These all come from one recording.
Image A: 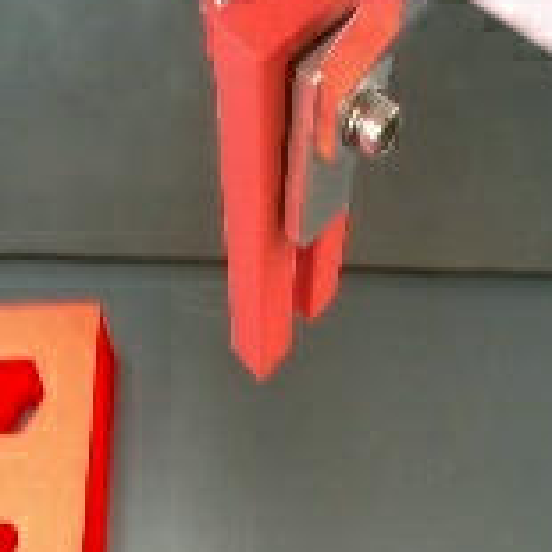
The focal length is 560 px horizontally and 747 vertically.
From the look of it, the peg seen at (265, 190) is 0.139 m from the camera.
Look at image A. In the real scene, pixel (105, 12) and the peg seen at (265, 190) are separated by 0.251 m, point to point.
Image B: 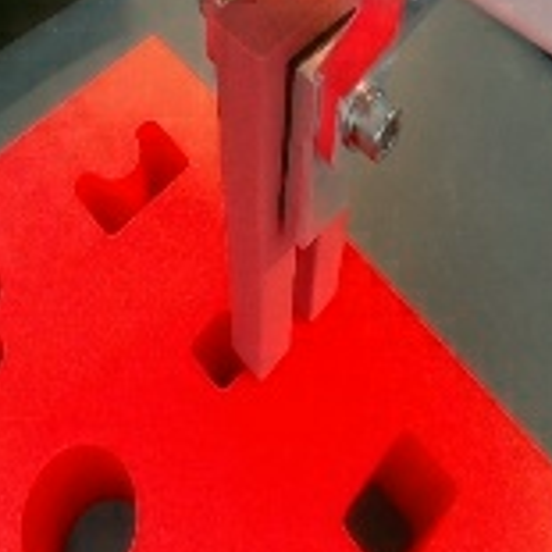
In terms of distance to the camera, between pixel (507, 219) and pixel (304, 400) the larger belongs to pixel (507, 219).
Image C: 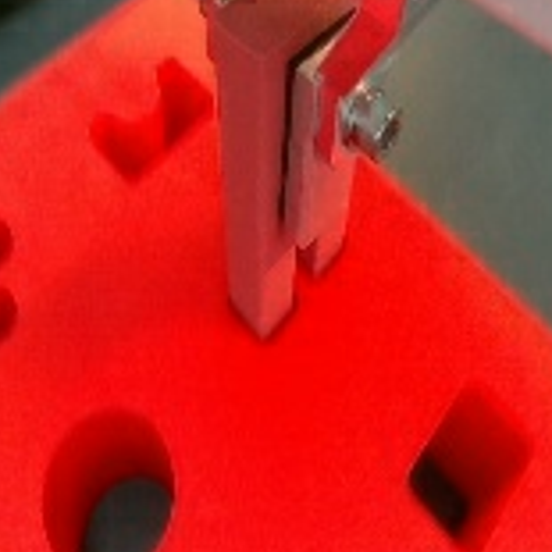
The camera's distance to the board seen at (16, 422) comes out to 0.152 m.
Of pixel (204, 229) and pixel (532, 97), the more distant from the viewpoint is pixel (532, 97).
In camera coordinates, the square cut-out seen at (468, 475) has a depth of 0.190 m.
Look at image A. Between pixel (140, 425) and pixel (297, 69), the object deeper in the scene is pixel (140, 425).
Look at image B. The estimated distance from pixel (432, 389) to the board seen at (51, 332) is 0.134 m.
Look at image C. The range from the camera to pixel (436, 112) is 0.285 m.
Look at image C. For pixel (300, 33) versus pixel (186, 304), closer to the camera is pixel (300, 33).
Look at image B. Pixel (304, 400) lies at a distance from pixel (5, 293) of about 0.111 m.
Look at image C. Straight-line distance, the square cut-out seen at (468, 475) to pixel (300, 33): 0.129 m.
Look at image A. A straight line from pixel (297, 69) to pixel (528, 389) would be 0.300 m long.
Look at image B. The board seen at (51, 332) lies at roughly 0.191 m from the camera.
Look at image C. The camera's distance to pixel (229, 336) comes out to 0.170 m.
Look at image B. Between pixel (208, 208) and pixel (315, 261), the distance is 0.058 m.
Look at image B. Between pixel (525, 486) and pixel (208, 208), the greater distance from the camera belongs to pixel (208, 208).
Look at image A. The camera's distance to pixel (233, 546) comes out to 0.308 m.
